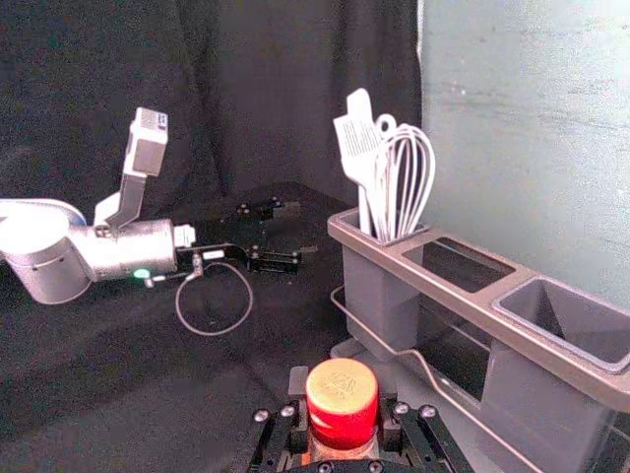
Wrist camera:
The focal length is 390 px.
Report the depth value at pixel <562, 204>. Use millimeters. about 743 mm
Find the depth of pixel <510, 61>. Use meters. about 0.736 m
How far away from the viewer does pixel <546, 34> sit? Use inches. about 26.4 in
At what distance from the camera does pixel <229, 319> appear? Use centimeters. about 48.0 cm
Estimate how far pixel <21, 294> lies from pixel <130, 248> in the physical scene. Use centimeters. about 31.8 cm
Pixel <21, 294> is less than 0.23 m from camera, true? no
